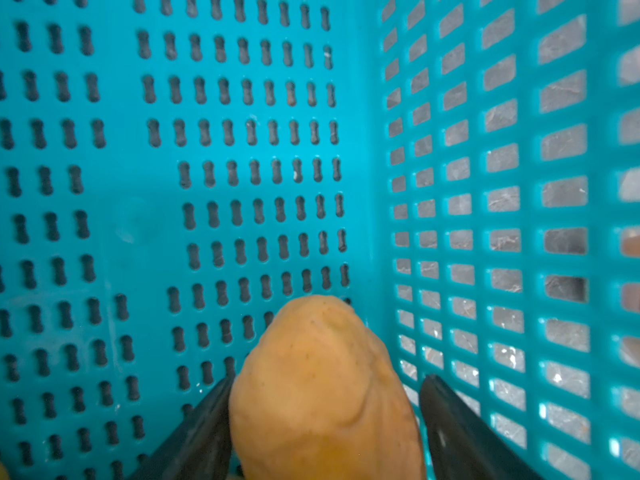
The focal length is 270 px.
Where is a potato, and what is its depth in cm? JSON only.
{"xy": [322, 415], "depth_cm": 6.8}
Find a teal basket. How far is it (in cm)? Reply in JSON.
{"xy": [445, 162], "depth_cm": 9.0}
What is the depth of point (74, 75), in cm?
9.4
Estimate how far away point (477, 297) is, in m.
0.09
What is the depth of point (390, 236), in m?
0.12
